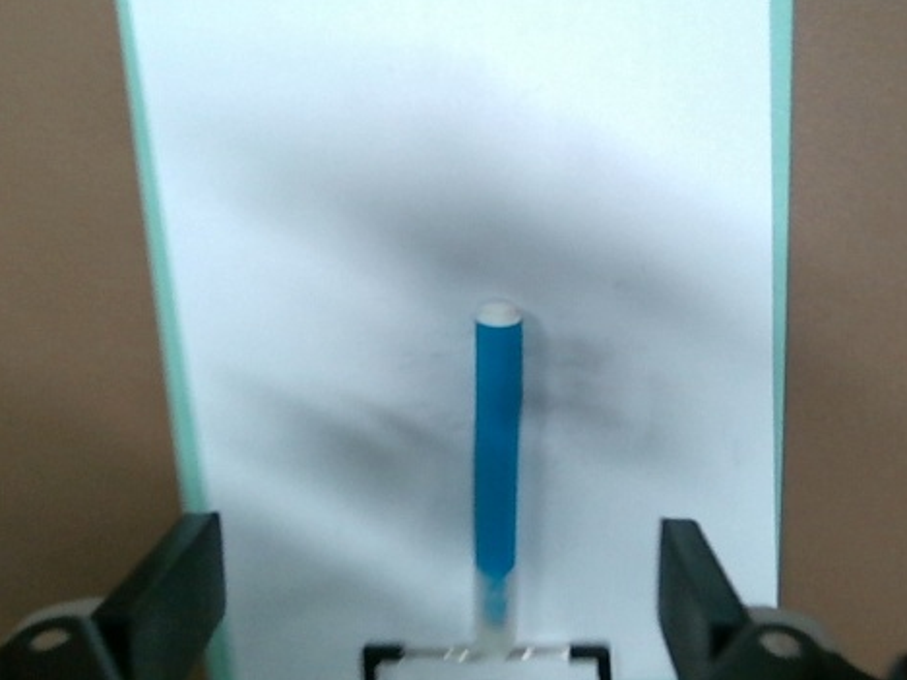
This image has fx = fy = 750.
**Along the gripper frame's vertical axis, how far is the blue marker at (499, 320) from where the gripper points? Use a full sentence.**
The TCP, moving up or down in gripper coordinates to center on the blue marker at (499, 320), needs to go 30 millimetres up.

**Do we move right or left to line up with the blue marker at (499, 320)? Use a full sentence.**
To bring the tool in line with the blue marker at (499, 320), nudge it right.

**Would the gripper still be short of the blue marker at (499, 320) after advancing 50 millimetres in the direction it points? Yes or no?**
Yes.

